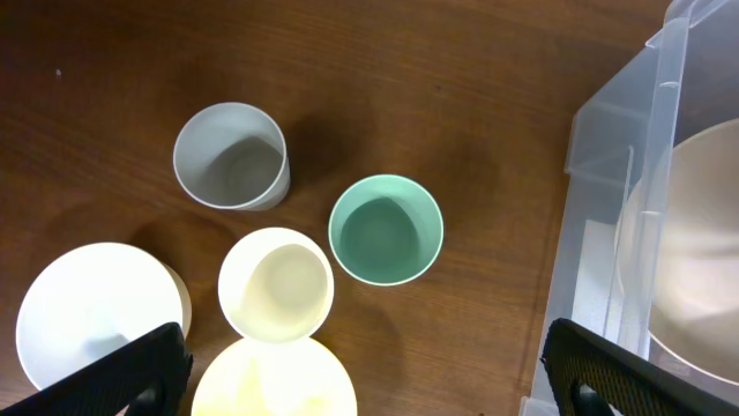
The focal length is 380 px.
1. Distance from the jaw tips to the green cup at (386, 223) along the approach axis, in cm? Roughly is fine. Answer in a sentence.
Along the gripper's pointing direction, the green cup at (386, 223) lies ahead of the fingertips by 23 cm.
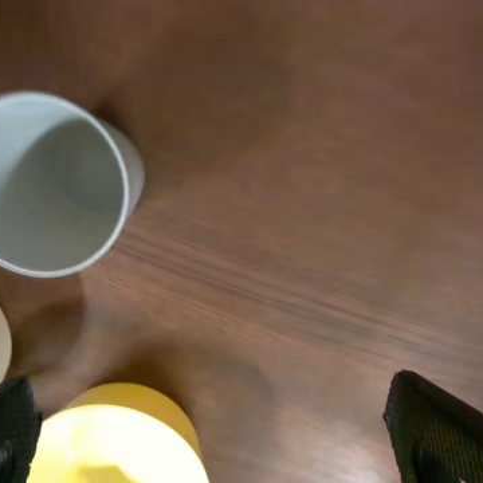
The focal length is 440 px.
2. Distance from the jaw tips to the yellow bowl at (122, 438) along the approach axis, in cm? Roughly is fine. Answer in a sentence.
Along the gripper's pointing direction, the yellow bowl at (122, 438) lies ahead of the fingertips by 14 cm.
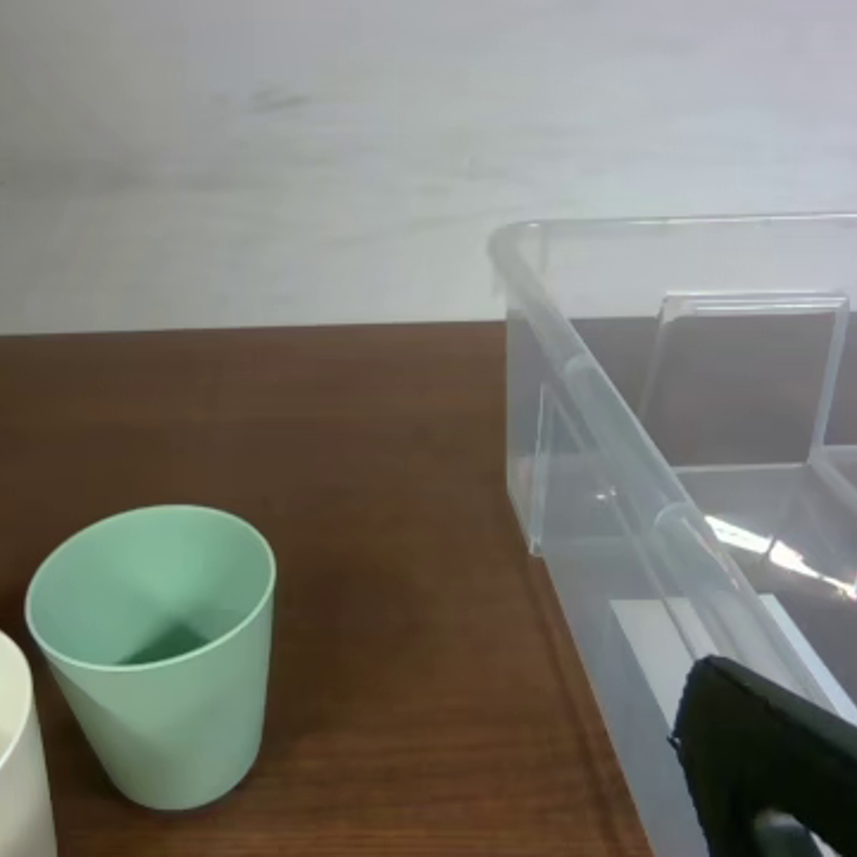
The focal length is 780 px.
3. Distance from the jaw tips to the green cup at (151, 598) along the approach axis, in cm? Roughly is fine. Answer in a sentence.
Along the gripper's pointing direction, the green cup at (151, 598) lies ahead of the fingertips by 16 cm.
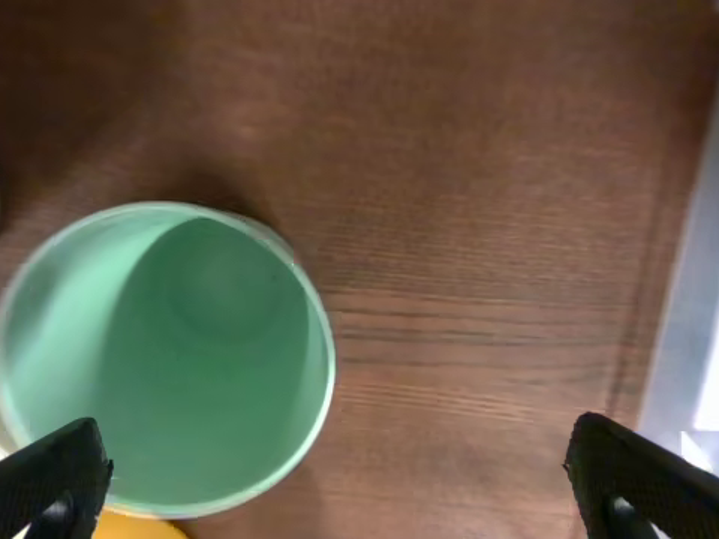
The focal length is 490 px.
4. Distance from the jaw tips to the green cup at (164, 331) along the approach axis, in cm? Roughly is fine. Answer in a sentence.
Along the gripper's pointing direction, the green cup at (164, 331) lies ahead of the fingertips by 8 cm.
